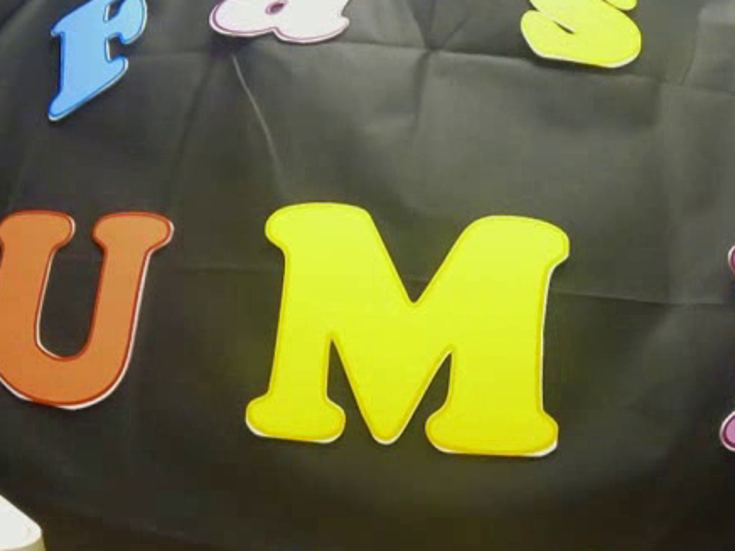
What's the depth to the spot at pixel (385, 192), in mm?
686 mm
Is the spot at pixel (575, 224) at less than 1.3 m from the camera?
Yep
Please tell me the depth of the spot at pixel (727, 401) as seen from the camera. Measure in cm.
58.3 cm
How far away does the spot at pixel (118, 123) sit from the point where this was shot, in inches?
27.3 in
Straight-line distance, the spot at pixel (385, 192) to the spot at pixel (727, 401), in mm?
549 mm
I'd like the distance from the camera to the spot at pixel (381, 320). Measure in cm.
65.7 cm
